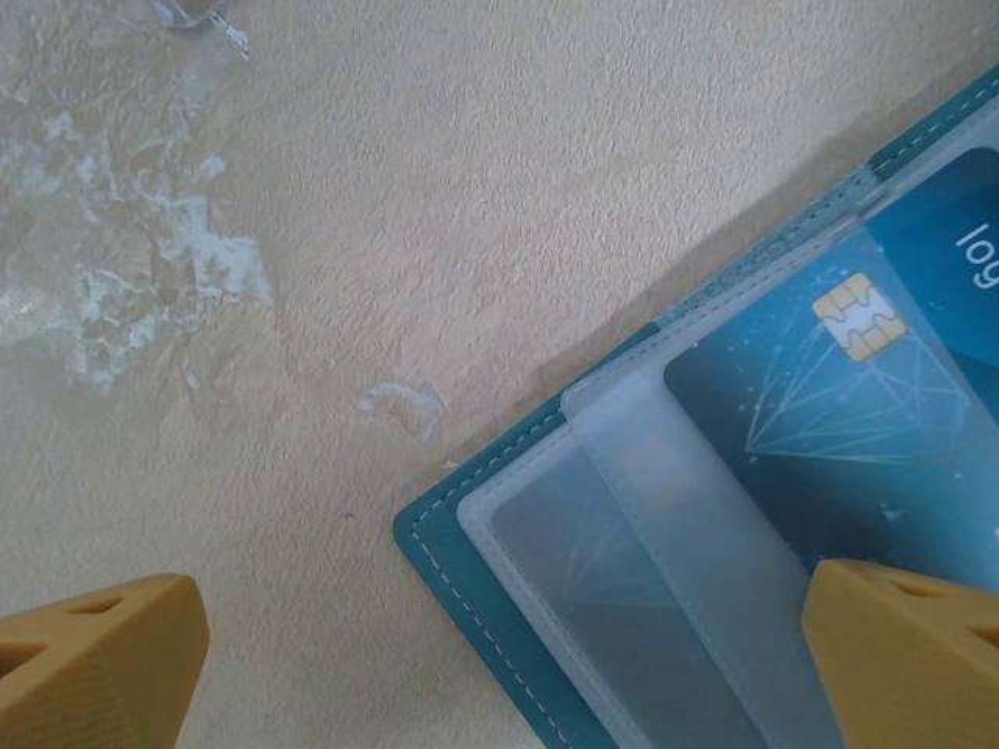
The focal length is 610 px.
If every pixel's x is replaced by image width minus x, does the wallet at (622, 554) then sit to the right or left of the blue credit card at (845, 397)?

Right

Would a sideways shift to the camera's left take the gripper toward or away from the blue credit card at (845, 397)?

Away from

